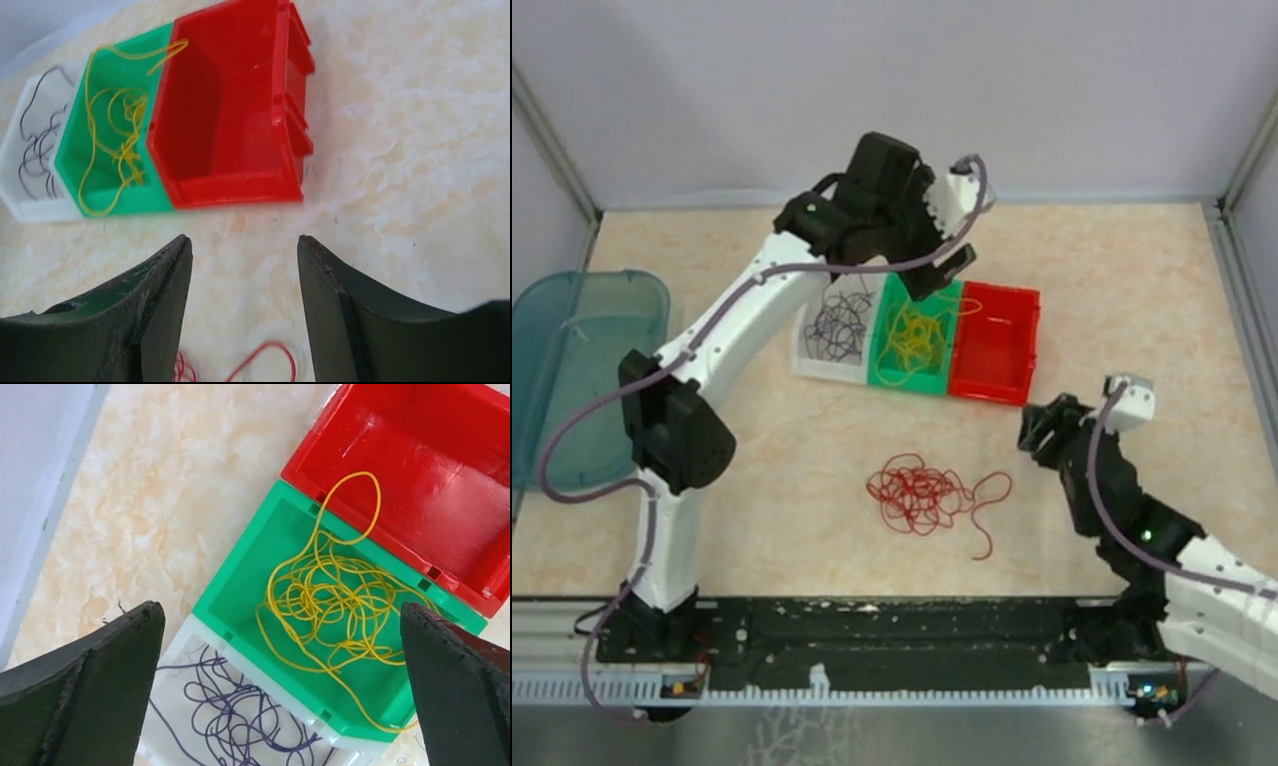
**Question:** How far is the green bin at (231, 593) from the end of the gripper fingers?
**Answer:** From the fingertips, the distance to the green bin at (231, 593) comes to 17.2 centimetres.

**Question:** The gripper needs to line up with the red bin at (443, 472); what side-to-side move does that take?
**Answer:** For the fingers to line up with the red bin at (443, 472), the hand should shift 13.2 centimetres right.

**Question:** Tell me the along-axis distance from the gripper's tips to the red bin at (443, 472).
**Answer:** The forward distance from the fingertips along the approach axis to the red bin at (443, 472) is 19.0 centimetres.

